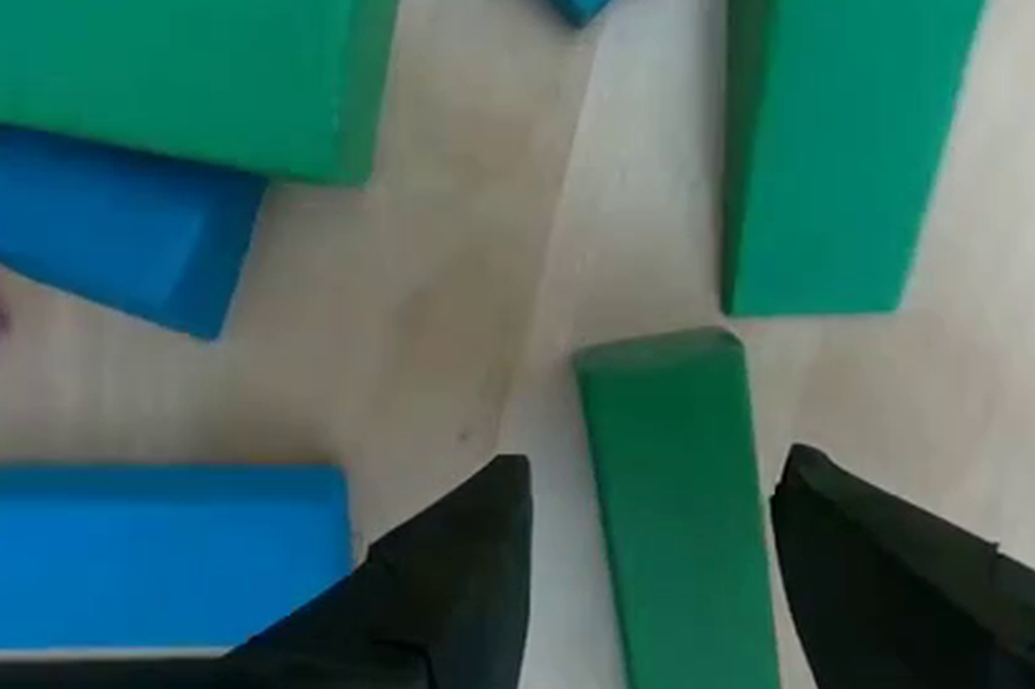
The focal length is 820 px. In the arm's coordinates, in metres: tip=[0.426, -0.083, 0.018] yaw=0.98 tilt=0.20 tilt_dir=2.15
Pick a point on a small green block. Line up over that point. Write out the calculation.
Small green block: at (680, 551)
Going straight down, the gripper lands at: (648, 464)
Gap right in the image ~ 0.005 m
Gap up in the image ~ -0.013 m
Image right, in the arm's axes = (cos(yaw), sin(yaw)) = (cos(0.98), sin(0.98)) = (0.557, 0.830)
Image up, in the arm's axes = (-sin(yaw), cos(yaw)) = (-0.830, 0.557)
Move = gap right * image right + gap up * image up = 0.005 * (0.557, 0.830) + (-0.013) * (-0.830, 0.557) = (0.014, -0.003) m
Target = tip + move = (0.426, -0.083) + (0.014, -0.003) = (0.440, -0.086) m
Length of the move = sqrt(0.014**2 + (-0.003)**2) = 0.014 m
Already lined up (within 0.02 m)? 0.014 < 0.02, so yes
